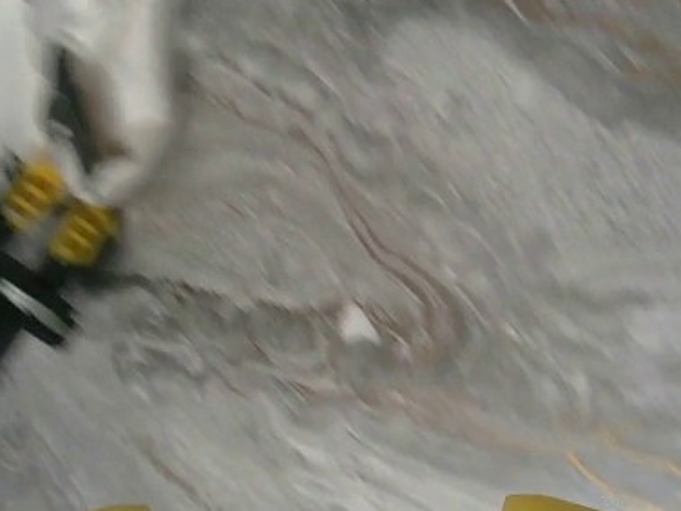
Estimate the camera's range to the surface at column 310, row 386.
(A) 0.346 meters
(B) 0.180 meters
A

Along the viewing direction, how far away is the surface at column 437, row 491?
(A) 0.502 meters
(B) 0.302 meters
B

Is the surface at column 513, row 457 or is the surface at column 115, row 178 the farther one from the camera?
(A) the surface at column 513, row 457
(B) the surface at column 115, row 178
B

Of the surface at column 486, row 216 and the surface at column 62, row 491, which has the smaller depth?
(A) the surface at column 486, row 216
(B) the surface at column 62, row 491
A

Estimate the camera's range to the surface at column 537, row 406.
(A) 0.265 meters
(B) 0.153 meters
A

